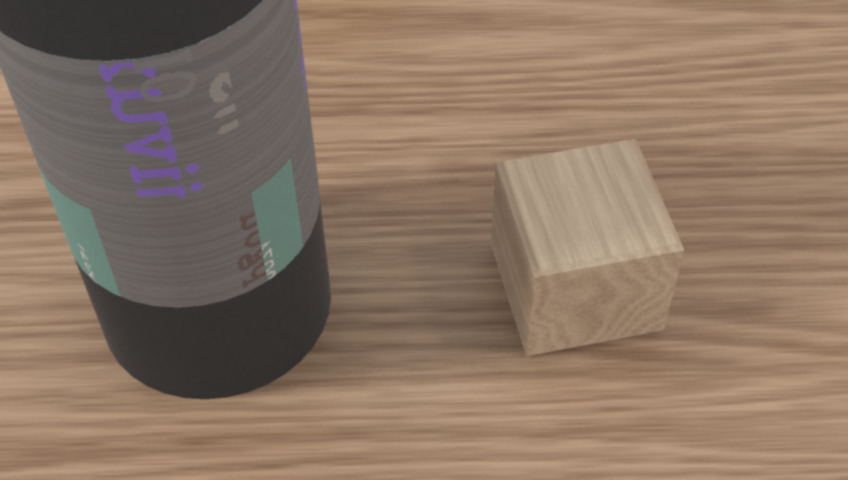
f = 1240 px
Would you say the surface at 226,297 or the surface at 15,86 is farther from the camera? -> surface at 226,297
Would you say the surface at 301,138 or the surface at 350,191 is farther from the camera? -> surface at 350,191
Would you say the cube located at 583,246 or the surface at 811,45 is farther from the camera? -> surface at 811,45
